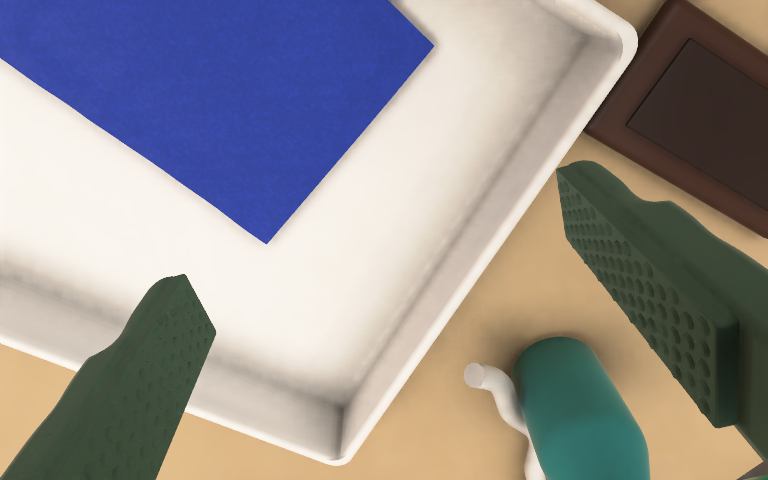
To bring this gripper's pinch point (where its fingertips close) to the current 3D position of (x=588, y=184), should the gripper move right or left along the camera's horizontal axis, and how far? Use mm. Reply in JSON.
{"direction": "right", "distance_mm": 51}

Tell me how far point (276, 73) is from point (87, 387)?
22.3 cm

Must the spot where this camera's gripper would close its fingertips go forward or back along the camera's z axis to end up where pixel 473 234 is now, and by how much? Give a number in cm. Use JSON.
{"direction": "forward", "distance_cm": 16.5}

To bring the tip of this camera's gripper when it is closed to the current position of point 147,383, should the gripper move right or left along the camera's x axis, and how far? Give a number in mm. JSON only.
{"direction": "left", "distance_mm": 50}

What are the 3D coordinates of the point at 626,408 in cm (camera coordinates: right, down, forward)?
(15.2, 10.6, 32.6)

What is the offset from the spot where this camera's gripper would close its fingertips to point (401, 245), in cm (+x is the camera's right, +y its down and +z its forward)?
(1.4, -0.1, 19.7)

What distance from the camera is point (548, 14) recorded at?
0.923ft

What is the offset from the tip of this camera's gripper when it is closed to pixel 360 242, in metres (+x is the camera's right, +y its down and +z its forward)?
(-0.013, -0.003, 0.196)

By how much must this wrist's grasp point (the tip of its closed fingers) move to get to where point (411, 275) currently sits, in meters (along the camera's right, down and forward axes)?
(0.021, 0.020, 0.207)

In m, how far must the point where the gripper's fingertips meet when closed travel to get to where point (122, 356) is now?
0.07

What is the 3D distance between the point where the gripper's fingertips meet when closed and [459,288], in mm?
161

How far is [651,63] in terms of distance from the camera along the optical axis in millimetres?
290

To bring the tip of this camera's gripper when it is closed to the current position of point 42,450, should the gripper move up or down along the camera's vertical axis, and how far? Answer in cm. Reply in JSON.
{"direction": "down", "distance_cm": 3.3}

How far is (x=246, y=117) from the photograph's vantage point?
30.2 cm

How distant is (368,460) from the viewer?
0.44 meters

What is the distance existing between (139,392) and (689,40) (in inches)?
12.27

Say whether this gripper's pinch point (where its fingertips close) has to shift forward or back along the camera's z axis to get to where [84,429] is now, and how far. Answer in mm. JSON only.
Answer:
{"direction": "back", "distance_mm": 51}

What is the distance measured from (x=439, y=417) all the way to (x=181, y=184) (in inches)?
10.37

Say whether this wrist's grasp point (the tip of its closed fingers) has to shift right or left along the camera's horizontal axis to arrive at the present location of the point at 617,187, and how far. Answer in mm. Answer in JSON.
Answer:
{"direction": "right", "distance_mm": 55}

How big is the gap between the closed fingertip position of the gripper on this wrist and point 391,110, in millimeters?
178
